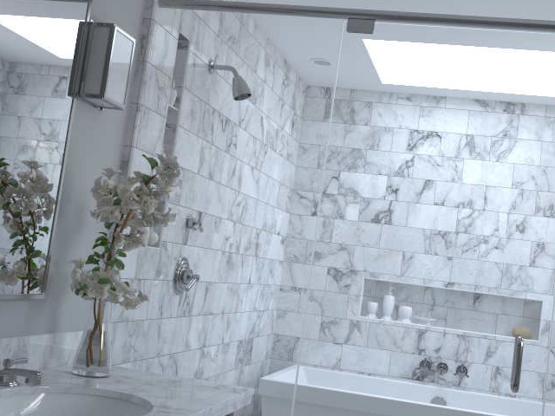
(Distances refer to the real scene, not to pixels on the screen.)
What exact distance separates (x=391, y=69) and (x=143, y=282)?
359cm

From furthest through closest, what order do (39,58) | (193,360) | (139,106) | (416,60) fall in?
(416,60) → (193,360) → (139,106) → (39,58)

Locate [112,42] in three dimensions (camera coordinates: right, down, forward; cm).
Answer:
(-53, -54, 254)

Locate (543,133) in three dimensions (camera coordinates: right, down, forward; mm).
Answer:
(2586, -731, 7319)

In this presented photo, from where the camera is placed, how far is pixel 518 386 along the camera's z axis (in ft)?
7.93

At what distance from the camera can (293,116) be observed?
776cm

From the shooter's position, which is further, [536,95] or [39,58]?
[536,95]

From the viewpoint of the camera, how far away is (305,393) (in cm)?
577

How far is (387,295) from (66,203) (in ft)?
15.0

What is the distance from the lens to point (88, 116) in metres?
2.62

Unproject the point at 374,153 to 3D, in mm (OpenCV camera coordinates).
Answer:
(951, -533, 7507)

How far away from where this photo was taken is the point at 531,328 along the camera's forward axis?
21.2 ft

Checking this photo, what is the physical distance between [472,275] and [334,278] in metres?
1.23

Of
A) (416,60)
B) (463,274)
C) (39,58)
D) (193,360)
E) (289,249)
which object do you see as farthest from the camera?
(416,60)

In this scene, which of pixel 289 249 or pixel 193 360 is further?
pixel 289 249

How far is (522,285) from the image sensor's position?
6567 millimetres

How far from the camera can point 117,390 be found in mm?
2269

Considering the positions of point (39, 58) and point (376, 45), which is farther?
point (376, 45)

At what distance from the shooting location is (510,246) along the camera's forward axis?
22.2ft

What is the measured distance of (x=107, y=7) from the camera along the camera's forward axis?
8.75 feet

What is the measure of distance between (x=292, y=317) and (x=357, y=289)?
0.63 metres

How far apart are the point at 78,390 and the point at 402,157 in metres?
5.56

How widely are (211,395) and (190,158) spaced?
4176 mm
